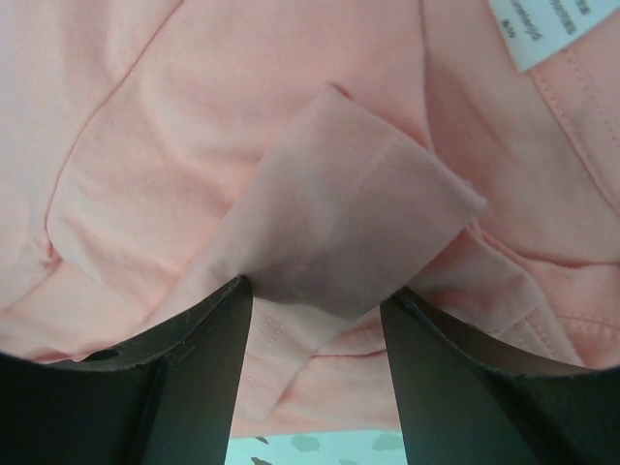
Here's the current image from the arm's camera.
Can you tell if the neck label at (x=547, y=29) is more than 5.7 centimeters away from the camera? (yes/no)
Yes
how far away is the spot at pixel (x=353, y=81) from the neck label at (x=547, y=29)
5.6 centimeters
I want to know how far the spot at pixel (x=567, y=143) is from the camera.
11.6 centimeters
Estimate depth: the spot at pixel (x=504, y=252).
13.6 centimeters
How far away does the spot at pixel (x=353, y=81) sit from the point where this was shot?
12.5 centimeters
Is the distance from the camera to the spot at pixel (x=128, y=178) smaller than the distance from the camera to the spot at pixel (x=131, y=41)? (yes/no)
No
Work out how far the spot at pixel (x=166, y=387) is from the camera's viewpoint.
6.7 centimeters
